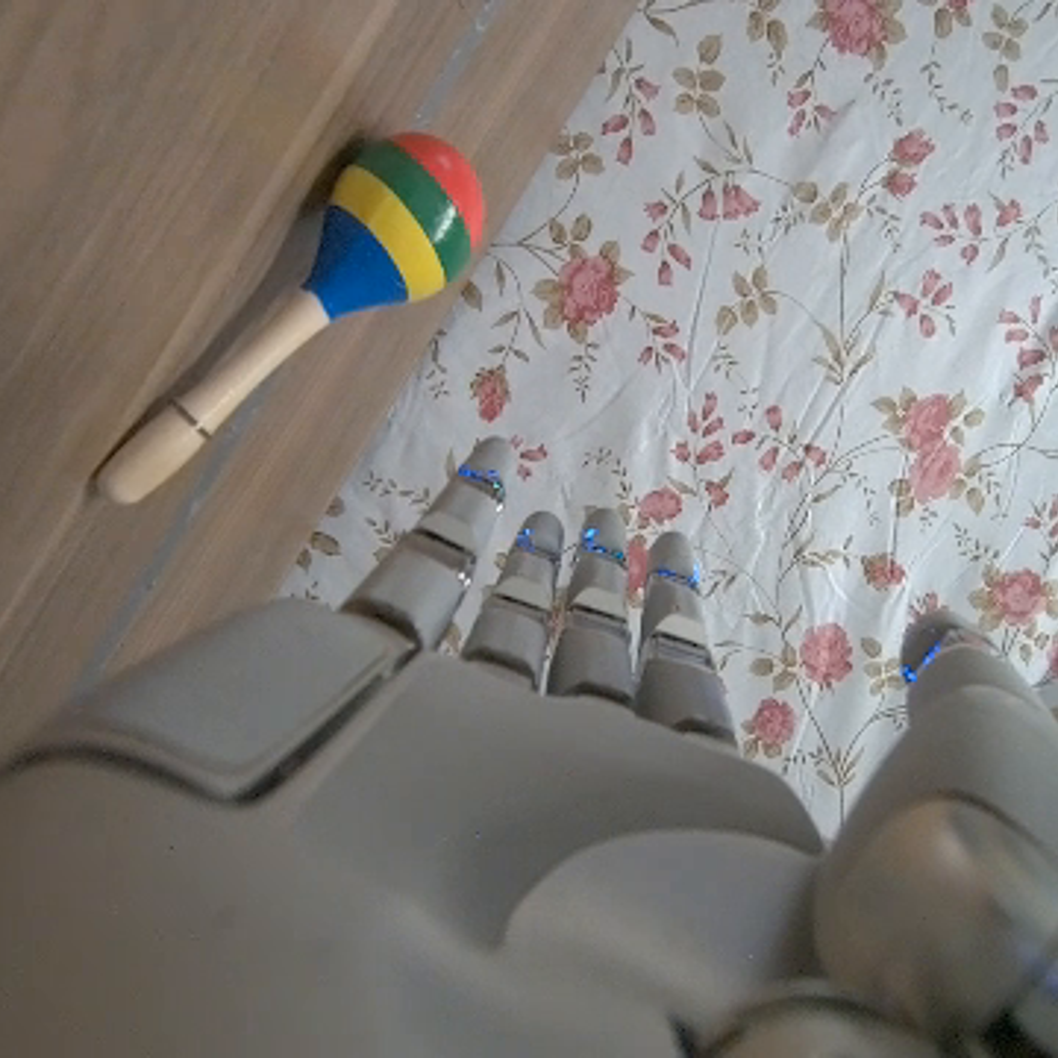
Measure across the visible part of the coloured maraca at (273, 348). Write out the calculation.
True span ≈ 17.9 cm
Edge pixels: (122, 500), (463, 159)
Apparent span = √((463 − 122)² + (500 − 159)²) = 482 px
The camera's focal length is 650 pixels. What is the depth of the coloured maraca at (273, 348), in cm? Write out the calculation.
Distance = focal length × true span / apparent span = 650 × 17.9 / 482 = 24.1 cm
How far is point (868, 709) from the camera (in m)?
0.669
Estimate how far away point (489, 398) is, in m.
0.586
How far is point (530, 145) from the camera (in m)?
0.499
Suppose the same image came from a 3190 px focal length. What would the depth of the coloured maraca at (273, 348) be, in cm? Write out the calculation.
Distance = focal length × true span / apparent span = 3190 × 17.9 / 482 = 118.5 cm
